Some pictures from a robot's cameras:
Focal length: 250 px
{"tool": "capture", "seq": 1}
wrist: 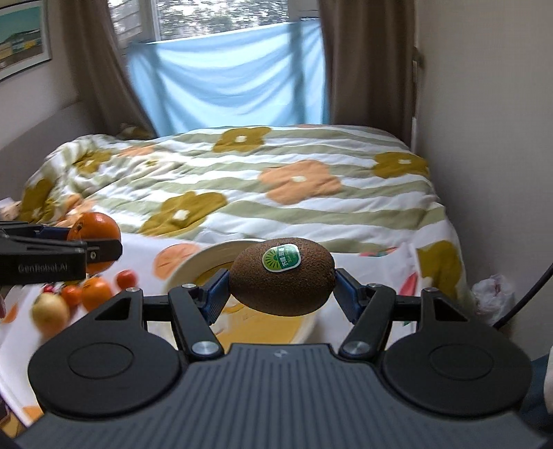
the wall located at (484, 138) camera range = 62.5 cm
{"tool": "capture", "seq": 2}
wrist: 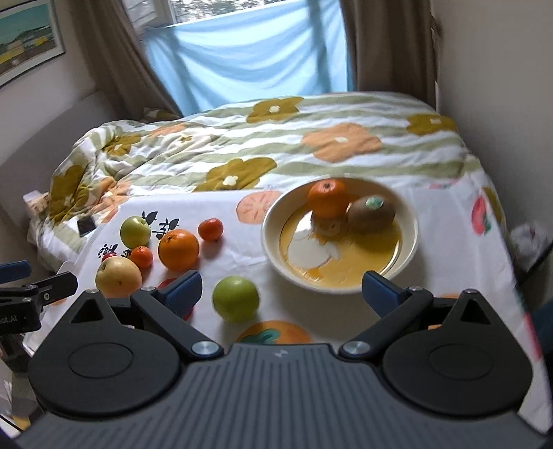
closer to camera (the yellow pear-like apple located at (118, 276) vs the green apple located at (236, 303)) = the green apple
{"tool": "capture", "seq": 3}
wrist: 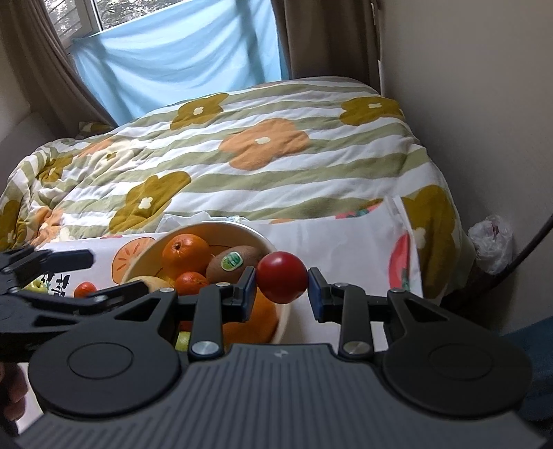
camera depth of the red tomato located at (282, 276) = 12.8 cm
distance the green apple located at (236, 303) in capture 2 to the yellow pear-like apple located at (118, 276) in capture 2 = 17.5 cm
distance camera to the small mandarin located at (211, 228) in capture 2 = 36.5 cm
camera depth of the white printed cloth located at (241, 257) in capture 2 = 34.6 cm
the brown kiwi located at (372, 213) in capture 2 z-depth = 31.0 cm
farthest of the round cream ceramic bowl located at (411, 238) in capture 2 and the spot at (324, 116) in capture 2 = the spot at (324, 116) in capture 2
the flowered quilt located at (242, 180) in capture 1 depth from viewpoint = 91.6 cm
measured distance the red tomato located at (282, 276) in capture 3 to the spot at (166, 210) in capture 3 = 58.9 cm
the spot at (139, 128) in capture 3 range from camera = 108.9 cm
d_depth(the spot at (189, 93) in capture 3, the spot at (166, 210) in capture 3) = 76.2 cm
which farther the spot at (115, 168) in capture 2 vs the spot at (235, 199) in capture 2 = the spot at (115, 168) in capture 2
